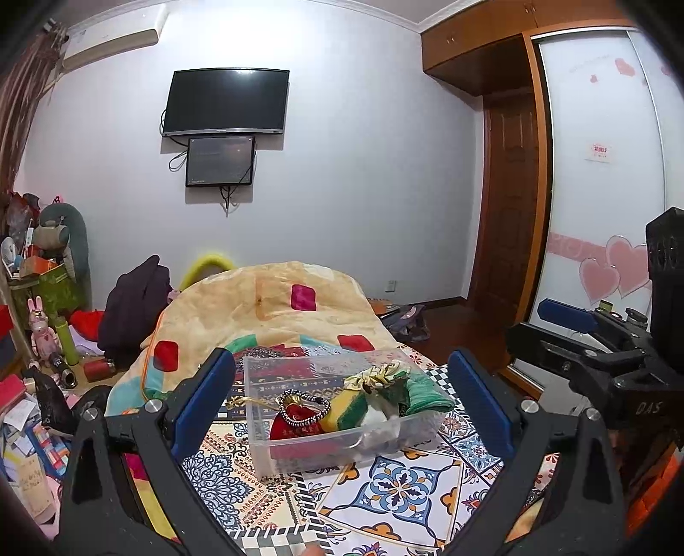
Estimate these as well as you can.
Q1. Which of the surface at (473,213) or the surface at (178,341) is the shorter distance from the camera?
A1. the surface at (178,341)

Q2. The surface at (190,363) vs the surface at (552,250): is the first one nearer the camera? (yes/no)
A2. yes

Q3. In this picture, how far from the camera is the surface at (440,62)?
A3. approximately 140 cm

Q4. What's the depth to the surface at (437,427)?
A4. approximately 30 cm

